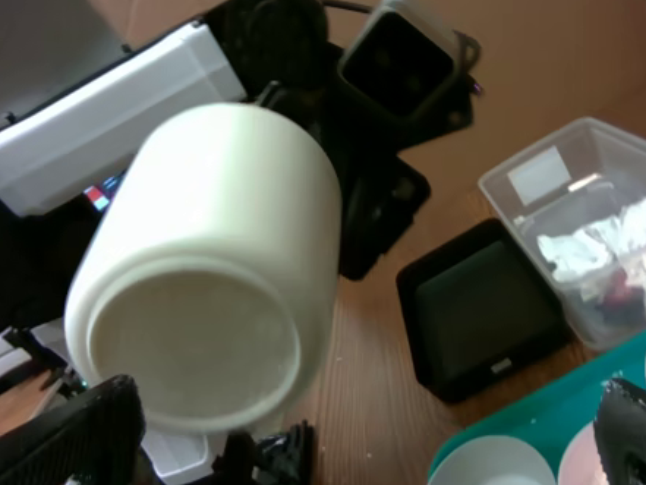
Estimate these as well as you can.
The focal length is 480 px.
**Question:** Relative to the gripper's current aim, how far over and up or down is the white plate @ (494, 465)? Give it in millimeters.
**Answer:** 114 mm right, then 306 mm down

**Question:** how should the end effector move to reach the teal tray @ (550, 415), relative to itself
Give it in millimeters.
**Answer:** 177 mm right, then 290 mm down, then 277 mm forward

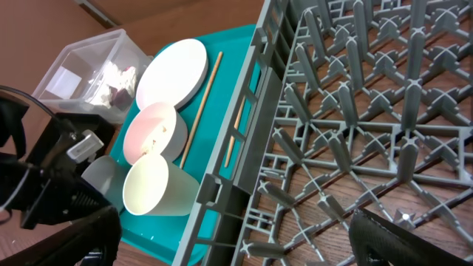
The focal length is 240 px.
**Question:** Relative to the gripper's current aim, how far over and up or down is the teal tray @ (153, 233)? Give it in millimeters.
**Answer:** 124 mm left, then 219 mm down

